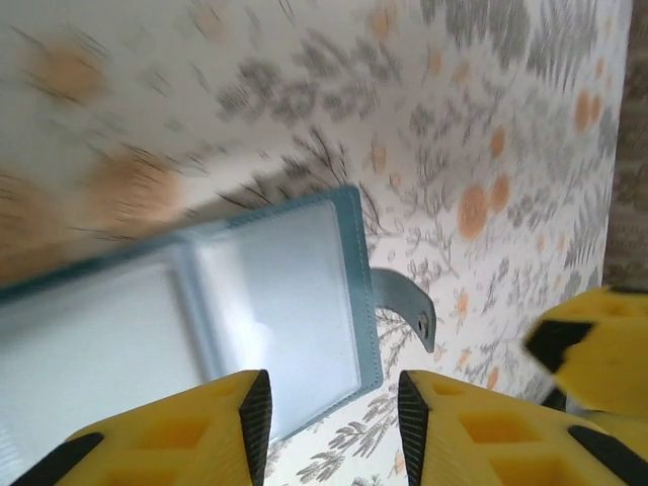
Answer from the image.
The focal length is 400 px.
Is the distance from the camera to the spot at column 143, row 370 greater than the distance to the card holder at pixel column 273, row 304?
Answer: no
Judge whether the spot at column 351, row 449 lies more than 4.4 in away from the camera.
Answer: yes
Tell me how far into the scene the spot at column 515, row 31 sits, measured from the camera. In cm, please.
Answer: Depth: 27.6 cm.
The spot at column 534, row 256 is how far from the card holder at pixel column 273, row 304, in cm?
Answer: Around 28.9 cm.
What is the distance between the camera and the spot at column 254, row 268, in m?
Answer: Somewhere near 0.161 m.
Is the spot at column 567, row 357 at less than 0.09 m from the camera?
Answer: no
